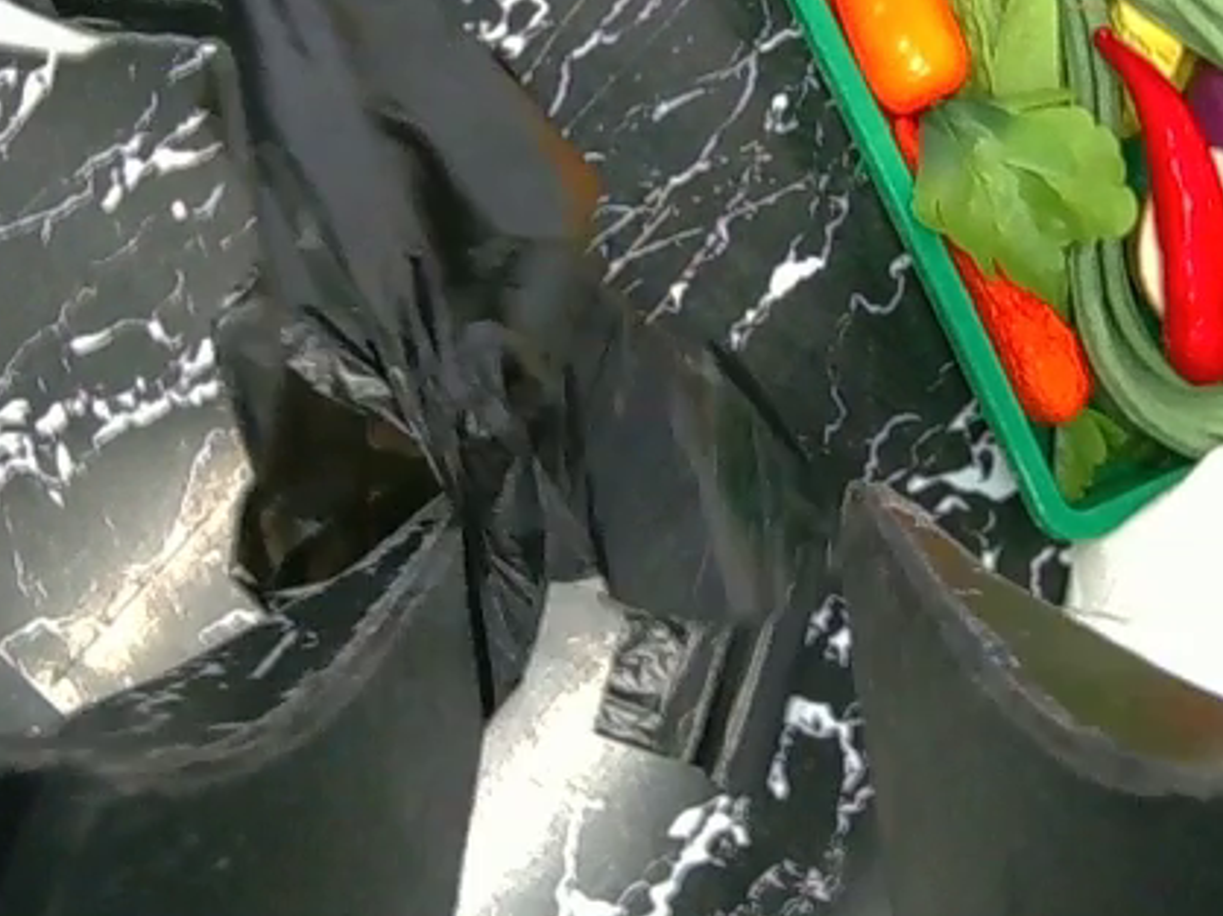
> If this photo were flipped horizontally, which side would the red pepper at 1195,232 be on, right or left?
left
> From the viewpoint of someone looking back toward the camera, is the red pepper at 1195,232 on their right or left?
left
